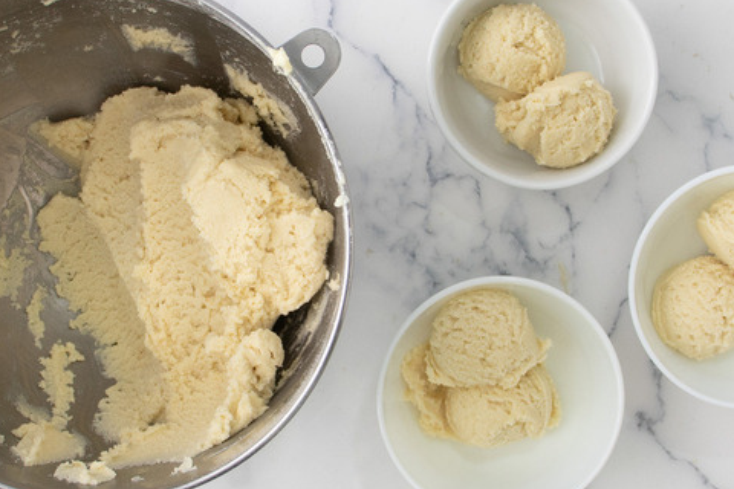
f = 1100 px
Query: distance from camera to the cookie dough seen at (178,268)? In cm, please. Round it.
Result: 50 cm
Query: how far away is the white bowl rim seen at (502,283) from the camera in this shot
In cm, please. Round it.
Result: 52 cm
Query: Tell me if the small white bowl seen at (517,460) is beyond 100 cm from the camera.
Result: no
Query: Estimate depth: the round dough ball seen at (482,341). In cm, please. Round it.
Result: 51 cm
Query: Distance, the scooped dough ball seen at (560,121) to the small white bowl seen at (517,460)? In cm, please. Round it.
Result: 17 cm
